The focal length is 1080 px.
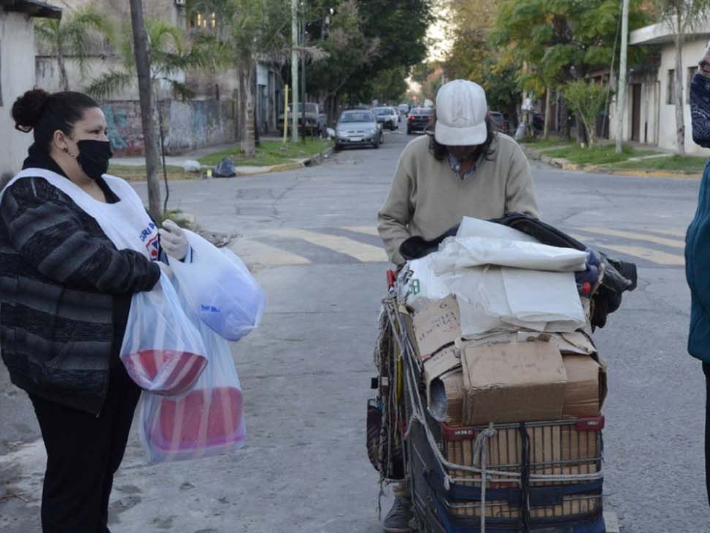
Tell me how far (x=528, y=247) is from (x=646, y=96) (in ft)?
130

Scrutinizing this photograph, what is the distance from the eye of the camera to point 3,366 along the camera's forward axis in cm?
768

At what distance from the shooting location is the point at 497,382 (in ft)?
10.1

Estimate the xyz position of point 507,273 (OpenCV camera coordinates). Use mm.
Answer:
(461, 21, 3263)

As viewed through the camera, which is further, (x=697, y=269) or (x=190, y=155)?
(x=190, y=155)

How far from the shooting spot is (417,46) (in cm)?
5474

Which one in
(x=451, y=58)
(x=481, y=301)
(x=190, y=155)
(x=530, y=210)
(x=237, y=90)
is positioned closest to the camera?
(x=481, y=301)

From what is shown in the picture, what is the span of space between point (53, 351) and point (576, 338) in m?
1.62

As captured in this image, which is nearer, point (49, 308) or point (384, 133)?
point (49, 308)

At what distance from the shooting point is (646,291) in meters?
9.85

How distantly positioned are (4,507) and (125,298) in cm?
183

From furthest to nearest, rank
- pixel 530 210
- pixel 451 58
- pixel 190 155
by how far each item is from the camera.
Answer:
pixel 451 58
pixel 190 155
pixel 530 210

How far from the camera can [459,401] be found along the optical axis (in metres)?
3.14

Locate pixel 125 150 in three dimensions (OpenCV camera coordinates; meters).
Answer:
(-7.10, -3.61, 33.82)

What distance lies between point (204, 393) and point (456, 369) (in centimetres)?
95

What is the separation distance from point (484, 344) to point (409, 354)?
41 cm

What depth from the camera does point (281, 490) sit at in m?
5.00

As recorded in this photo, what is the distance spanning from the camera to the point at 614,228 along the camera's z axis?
14.6 m

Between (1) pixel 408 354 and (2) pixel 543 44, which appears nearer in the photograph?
(1) pixel 408 354

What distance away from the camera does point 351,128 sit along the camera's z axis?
43.2 meters

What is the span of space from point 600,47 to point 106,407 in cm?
3587

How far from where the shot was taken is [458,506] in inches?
127

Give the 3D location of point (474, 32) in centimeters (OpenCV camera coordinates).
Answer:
(655, -1281, 5914)
